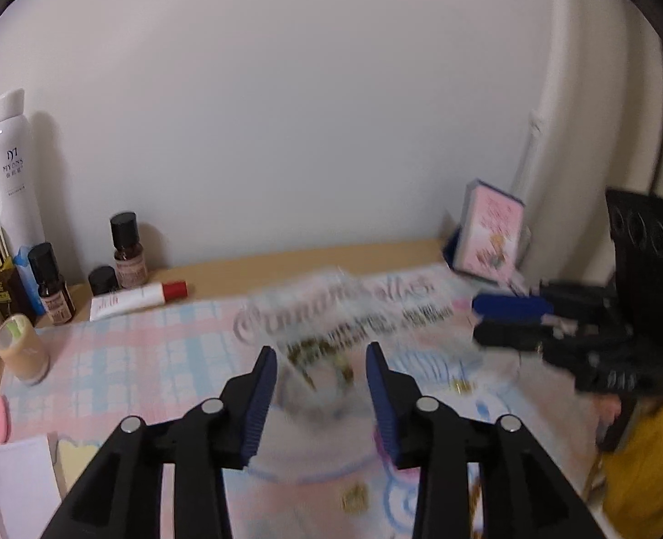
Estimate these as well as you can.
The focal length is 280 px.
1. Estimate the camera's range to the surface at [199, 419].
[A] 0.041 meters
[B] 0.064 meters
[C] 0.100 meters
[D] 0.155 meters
B
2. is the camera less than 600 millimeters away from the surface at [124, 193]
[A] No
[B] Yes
B
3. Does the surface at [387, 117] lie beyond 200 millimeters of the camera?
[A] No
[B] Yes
B
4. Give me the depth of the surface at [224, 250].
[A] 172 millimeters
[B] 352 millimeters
B
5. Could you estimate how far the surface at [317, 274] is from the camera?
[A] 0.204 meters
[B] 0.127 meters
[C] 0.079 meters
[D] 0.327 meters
D
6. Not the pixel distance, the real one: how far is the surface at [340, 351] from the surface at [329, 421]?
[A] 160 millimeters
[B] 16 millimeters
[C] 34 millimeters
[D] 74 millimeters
D
